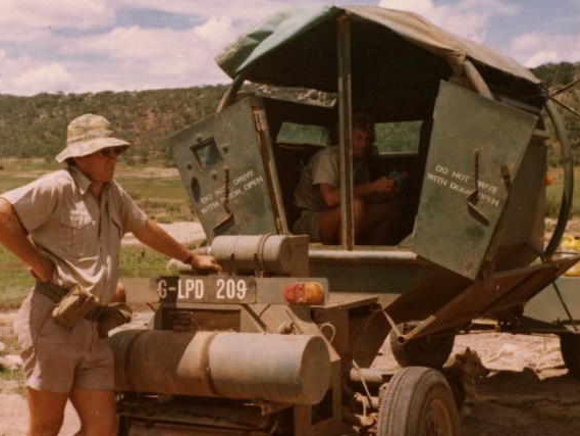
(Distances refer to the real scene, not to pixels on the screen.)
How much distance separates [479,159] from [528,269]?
176cm

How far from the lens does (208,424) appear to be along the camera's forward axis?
18.3 feet

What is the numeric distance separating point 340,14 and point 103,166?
2755 mm

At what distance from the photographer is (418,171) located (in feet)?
32.5

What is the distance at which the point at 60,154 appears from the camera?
5.41 m

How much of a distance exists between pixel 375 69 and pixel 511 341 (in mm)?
4021

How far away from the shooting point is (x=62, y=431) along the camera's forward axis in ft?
26.2

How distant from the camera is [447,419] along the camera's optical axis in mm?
6261

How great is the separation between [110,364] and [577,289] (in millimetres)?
5846

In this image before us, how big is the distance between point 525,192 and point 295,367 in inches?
138

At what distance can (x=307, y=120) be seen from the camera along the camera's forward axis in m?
9.45

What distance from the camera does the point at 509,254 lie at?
805 cm

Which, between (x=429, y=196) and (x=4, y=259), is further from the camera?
(x=4, y=259)

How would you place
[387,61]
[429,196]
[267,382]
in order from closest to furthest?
1. [267,382]
2. [429,196]
3. [387,61]

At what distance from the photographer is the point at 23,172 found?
7821 cm

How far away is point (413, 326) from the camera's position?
7.20 metres

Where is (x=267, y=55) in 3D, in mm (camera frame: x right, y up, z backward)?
(-190, 1376, -8405)

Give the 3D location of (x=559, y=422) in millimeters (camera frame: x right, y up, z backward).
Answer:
(2280, -1727, -8416)

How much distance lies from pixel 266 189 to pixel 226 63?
3.81ft

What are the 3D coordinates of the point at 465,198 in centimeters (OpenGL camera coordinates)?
(119, 13, -674)

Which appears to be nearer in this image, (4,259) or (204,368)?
(204,368)

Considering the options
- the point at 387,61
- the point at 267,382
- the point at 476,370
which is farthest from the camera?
the point at 387,61

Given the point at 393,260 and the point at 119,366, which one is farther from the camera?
the point at 393,260
